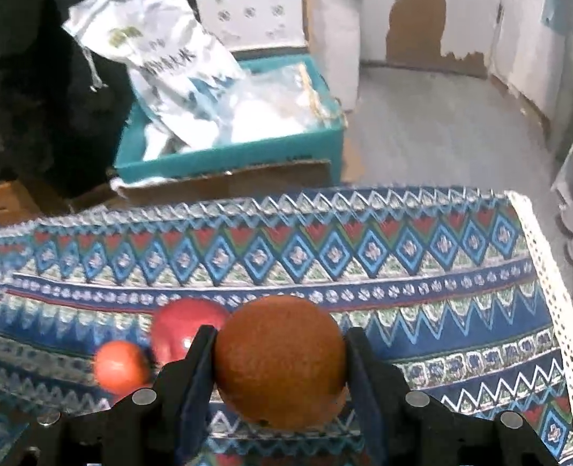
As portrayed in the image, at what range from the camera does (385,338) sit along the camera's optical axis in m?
0.259

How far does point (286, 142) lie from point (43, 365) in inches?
16.13

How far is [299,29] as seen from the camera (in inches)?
23.17

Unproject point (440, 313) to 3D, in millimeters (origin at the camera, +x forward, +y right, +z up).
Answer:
(264, 136, -69)

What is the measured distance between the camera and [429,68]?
4.595 feet

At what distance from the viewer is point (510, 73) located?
1.219 metres

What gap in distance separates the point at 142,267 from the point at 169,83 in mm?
309

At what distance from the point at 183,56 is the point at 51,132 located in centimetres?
30.7

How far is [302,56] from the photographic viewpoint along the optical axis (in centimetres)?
60.6

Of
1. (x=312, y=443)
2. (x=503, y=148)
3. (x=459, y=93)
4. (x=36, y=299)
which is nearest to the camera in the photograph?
(x=312, y=443)

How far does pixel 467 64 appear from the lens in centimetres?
134.8

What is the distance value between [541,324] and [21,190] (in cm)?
110.8

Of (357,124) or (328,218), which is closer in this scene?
(328,218)

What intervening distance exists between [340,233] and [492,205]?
6.70 inches

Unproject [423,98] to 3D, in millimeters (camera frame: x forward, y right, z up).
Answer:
(1206, 562, 559)

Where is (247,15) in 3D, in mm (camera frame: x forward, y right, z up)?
(559, -75, 439)

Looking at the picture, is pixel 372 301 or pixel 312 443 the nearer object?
pixel 312 443

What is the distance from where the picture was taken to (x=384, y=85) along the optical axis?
1.281 m

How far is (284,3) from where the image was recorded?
21.29 inches

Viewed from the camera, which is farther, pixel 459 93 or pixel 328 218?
pixel 459 93

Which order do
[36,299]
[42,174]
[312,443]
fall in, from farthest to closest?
[42,174], [36,299], [312,443]

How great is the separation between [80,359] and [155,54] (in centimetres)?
45.4

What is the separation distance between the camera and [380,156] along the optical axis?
0.976 m
